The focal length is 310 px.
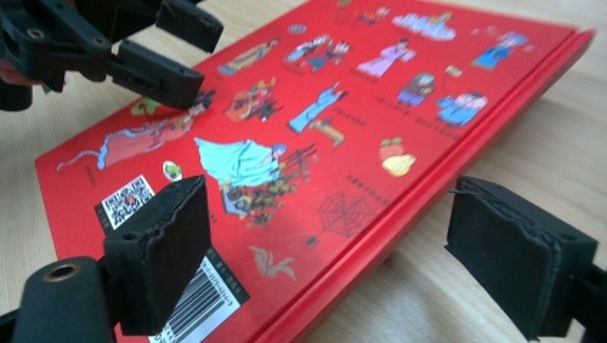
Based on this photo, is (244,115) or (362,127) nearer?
(362,127)

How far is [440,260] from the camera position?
126 millimetres

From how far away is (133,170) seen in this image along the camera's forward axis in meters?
0.151

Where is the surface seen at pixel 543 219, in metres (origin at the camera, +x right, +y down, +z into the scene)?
(0.049, 0.010, 0.063)

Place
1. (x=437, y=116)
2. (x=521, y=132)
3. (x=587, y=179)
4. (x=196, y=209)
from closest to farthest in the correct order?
(x=196, y=209), (x=437, y=116), (x=587, y=179), (x=521, y=132)

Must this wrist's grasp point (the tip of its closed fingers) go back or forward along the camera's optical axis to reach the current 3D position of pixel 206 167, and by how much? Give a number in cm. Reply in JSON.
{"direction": "forward", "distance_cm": 2.9}

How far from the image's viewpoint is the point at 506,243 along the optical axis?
67mm

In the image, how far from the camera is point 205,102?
173mm

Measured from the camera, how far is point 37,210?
0.186m

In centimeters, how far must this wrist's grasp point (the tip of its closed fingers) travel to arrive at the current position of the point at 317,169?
1.5

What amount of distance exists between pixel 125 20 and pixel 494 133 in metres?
0.218

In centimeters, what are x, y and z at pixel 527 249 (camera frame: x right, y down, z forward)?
(4.5, 1.6, 6.1)

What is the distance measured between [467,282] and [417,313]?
2.4cm

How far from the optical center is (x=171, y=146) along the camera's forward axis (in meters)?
0.156

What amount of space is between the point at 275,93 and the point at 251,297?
0.104 metres

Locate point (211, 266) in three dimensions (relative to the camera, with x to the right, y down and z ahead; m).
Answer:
(-0.028, 0.029, 0.096)

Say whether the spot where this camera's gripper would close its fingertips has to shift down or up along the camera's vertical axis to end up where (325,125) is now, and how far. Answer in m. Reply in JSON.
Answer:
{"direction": "up", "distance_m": 0.028}

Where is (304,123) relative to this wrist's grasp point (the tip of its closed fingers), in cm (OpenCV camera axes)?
(-0.8, -2.9, 3.2)

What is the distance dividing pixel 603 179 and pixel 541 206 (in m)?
0.031

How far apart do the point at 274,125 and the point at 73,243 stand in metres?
0.095

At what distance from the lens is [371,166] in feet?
0.395

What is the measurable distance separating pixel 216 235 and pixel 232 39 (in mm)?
223

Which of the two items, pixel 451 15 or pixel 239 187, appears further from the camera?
pixel 451 15

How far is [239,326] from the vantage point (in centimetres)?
9.4

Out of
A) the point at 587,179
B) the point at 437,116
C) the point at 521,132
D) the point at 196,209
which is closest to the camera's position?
the point at 196,209

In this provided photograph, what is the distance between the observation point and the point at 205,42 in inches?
8.34

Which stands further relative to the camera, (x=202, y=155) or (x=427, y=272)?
(x=202, y=155)
